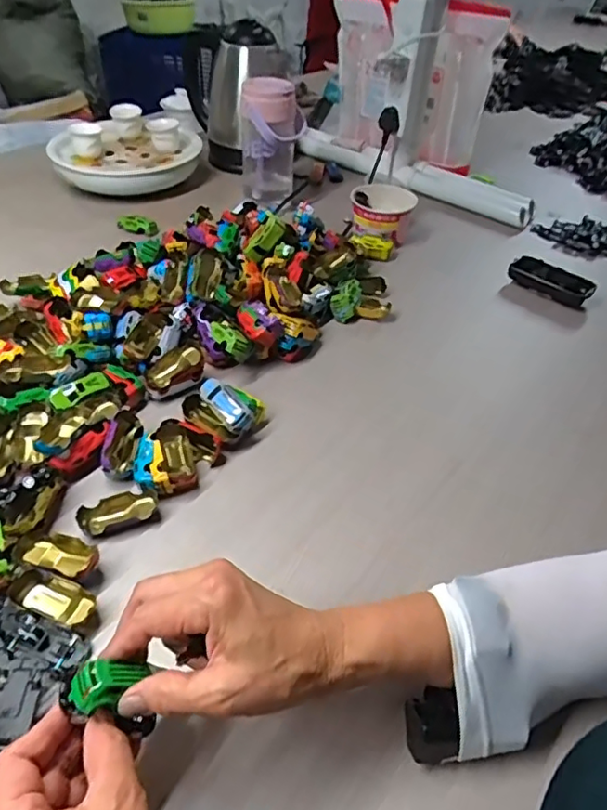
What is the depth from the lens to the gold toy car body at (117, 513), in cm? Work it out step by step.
Opposite edges: (78, 526), (158, 501)
Real size across the view ≈ 7.1 cm
Size in the image = √((158 − 78)² + (526 − 501)²) = 84 px
Focal length ≈ 570 px
Distance = focal length × real size ÷ size in the image = 570 × 7.1 ÷ 84 = 48.2 cm
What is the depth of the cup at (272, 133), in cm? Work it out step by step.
Opposite edges: (269, 76), (273, 205)
Real size across the view ≈ 19.6 cm
Size in the image = √((273 − 269)² + (205 − 76)²) = 129 px
Distance = focal length × real size ÷ size in the image = 570 × 19.6 ÷ 129 = 86.6 cm
